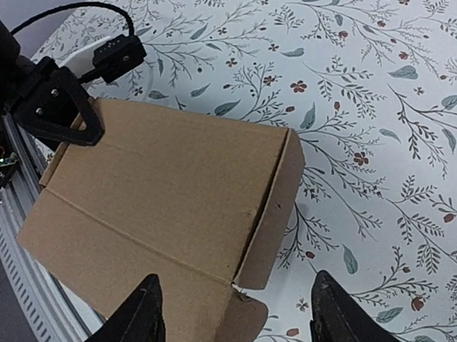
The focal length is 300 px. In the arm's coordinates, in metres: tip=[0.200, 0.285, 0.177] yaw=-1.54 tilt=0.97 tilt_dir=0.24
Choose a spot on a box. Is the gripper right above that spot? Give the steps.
Box: pixel (182, 195)
Where the gripper would land: (296, 283)
Gap right in the image ≈ -0.045 m
Gap up in the image ≈ 0.051 m
Image right, in the arm's axes = (cos(yaw), sin(yaw)) = (cos(-1.54), sin(-1.54)) = (0.031, -1.000)
Image up, in the arm's axes = (-sin(yaw), cos(yaw)) = (1.000, 0.031)
Move = gap right × image right + gap up × image up = -0.045 × (0.031, -1.000) + 0.051 × (1.000, 0.031) = (0.050, 0.047) m
New position = tip + move = (0.200, 0.285) + (0.050, 0.047) = (0.250, 0.332) m
Distance to move = √(0.050² + 0.047²) = 0.069 m
Lined up (within 0.02 m)? 0.069 ≥ 0.02, so no
